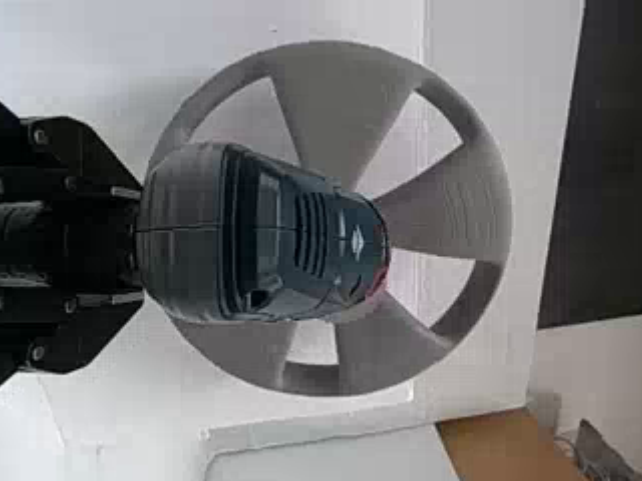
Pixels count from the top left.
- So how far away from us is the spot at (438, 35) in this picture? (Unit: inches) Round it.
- 37 inches
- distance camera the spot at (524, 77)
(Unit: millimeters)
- 991 millimeters
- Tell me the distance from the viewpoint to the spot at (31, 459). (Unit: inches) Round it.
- 16 inches
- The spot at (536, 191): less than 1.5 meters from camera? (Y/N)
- Y
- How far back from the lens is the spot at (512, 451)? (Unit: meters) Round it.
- 1.22 meters
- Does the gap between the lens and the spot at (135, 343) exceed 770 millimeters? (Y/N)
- N
